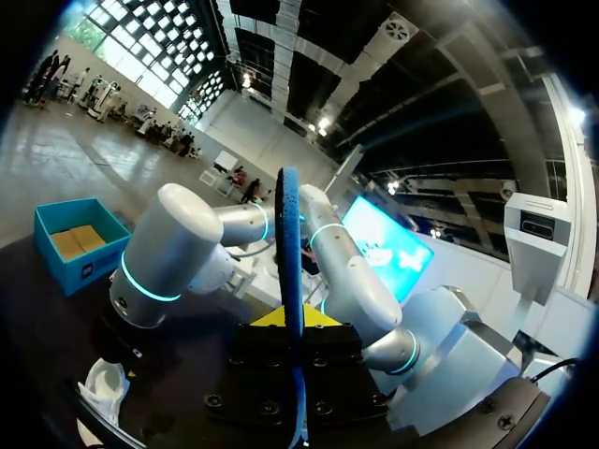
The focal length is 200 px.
Who's closer to the camera, pixel column 287, row 79 or pixel column 223, row 73?
pixel column 287, row 79
Who's closer to the camera, pixel column 431, row 241 or pixel column 178, row 83?
pixel column 431, row 241
Who's closer to the camera, pixel column 343, row 177 or pixel column 380, row 137?
pixel column 380, row 137
dist pixel column 223, row 73 to pixel column 380, row 137?
7.95m
Please tell me the depth of pixel column 360, row 168 as seen from the camera.
8.36m
